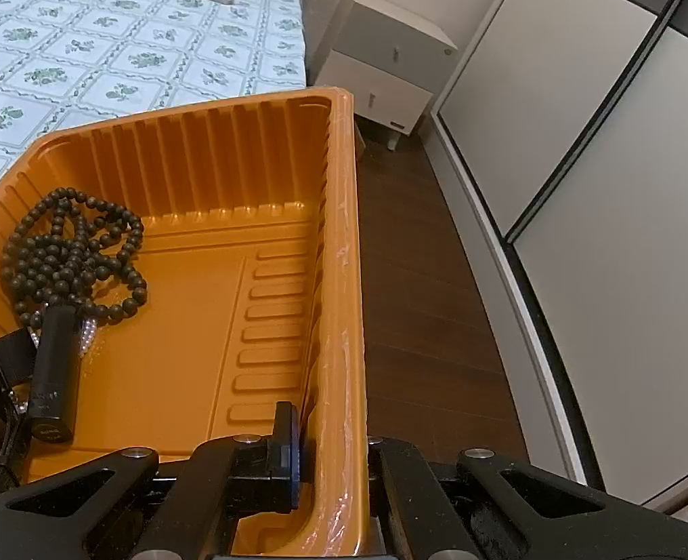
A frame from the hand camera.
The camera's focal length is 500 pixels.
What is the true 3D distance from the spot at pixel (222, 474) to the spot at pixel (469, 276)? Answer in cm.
148.6 centimeters
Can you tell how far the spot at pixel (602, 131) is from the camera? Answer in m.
1.148 meters
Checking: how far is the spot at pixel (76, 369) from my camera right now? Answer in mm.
196 millimeters
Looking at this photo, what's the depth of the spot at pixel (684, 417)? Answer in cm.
77.4 centimeters
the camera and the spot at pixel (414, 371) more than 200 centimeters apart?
No
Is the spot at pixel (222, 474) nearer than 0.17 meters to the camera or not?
Yes
